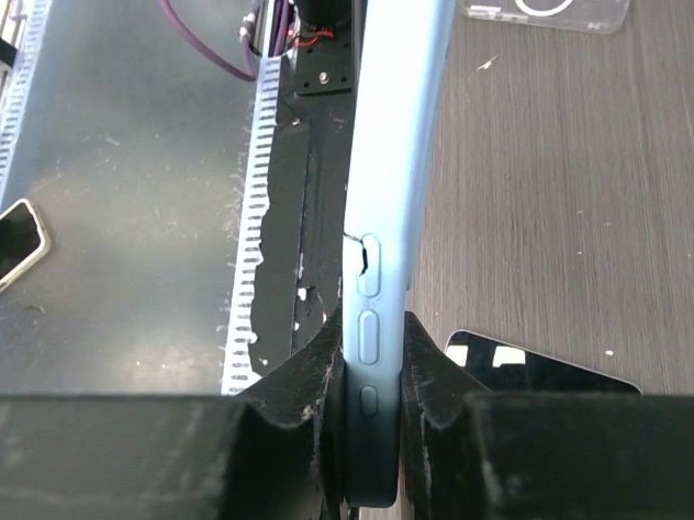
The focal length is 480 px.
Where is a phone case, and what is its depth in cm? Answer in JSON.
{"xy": [403, 63], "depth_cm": 7.8}
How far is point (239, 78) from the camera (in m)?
0.509
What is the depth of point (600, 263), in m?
0.374
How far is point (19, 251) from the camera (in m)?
0.525
